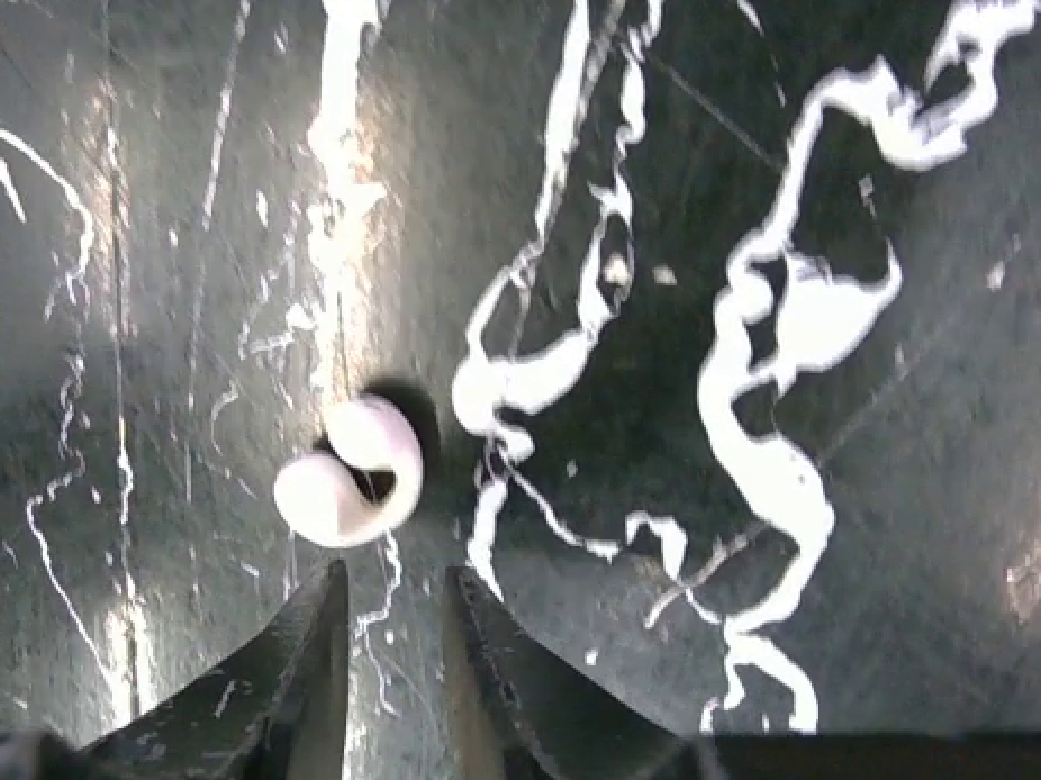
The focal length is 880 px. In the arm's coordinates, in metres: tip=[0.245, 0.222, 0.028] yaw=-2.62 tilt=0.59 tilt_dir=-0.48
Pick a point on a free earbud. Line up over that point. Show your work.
Free earbud: at (318, 497)
Going straight down, the gripper lands at: (424, 536)
Offset right in the image: about -0.017 m
Offset up in the image: about 0.009 m
Image right, in the arm's axes = (cos(yaw), sin(yaw)) = (cos(-2.62), sin(-2.62)) = (-0.867, -0.498)
Image up, in the arm's axes = (-sin(yaw), cos(yaw)) = (0.498, -0.867)
Move = offset right * image right + offset up * image up = -0.017 * (-0.867, -0.498) + 0.009 * (0.498, -0.867) = (0.019, 0.001) m
New position = tip + move = (0.245, 0.222) + (0.019, 0.001) = (0.264, 0.223) m
Length of the move = sqrt(0.019^2 + 0.001^2) = 0.019 m
Lined up to begin with (within 0.02 m)? 0.019 < 0.02, so yes
